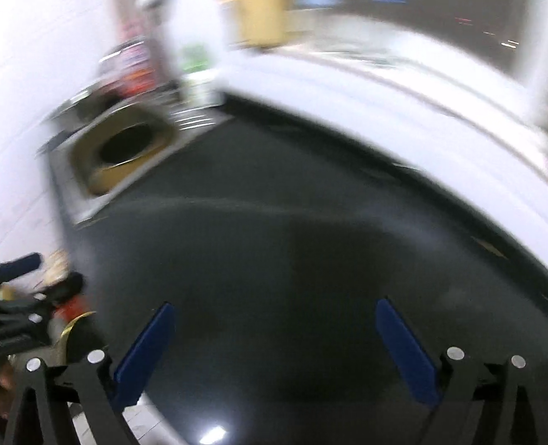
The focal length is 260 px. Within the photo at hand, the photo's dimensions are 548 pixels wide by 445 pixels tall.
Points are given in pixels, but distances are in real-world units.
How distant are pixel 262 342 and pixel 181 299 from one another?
12.5cm

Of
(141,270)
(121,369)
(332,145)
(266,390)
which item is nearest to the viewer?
(121,369)

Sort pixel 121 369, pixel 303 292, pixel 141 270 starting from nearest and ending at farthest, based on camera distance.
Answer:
1. pixel 121 369
2. pixel 303 292
3. pixel 141 270

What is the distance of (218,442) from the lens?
210 mm

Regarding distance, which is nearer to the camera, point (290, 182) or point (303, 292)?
point (303, 292)

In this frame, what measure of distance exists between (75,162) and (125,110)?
26.1cm

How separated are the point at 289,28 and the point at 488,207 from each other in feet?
1.626

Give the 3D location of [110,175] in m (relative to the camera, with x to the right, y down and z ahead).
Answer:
(-0.405, -0.121, 0.534)

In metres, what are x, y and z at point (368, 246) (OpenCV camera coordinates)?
(0.137, 0.034, 0.352)

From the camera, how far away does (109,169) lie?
1.797 feet

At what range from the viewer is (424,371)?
6.3cm

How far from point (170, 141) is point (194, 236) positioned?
0.295 m

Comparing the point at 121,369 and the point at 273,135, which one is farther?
the point at 273,135

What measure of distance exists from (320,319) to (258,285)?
0.301 ft

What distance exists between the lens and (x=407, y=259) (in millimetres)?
333

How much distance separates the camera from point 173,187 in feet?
1.467

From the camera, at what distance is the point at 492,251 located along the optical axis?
323 mm

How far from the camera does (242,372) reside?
26.3 centimetres

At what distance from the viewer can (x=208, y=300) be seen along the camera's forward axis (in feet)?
1.046

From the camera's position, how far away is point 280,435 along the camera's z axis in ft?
0.704

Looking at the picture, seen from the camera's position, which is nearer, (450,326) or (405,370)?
(405,370)

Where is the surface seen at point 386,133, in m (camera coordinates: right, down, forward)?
(0.191, -0.153, 0.389)

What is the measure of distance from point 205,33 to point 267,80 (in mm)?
228
